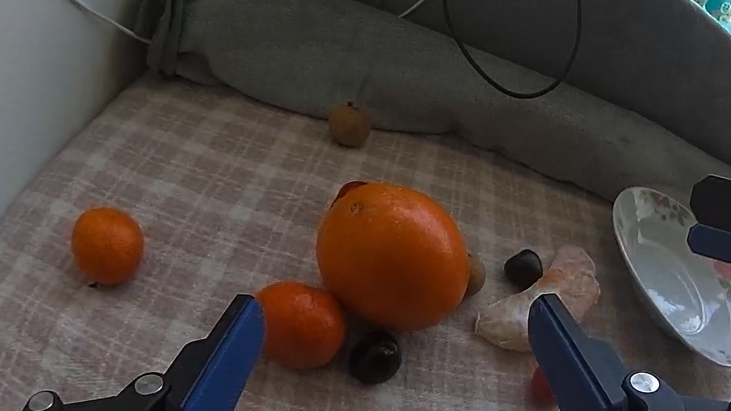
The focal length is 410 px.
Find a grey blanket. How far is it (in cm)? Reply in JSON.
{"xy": [664, 99], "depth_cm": 32.8}
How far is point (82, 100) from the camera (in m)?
0.217
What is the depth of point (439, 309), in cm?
17.3
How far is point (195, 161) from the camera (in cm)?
22.9
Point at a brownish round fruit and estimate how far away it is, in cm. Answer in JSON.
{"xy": [351, 126], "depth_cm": 27.3}
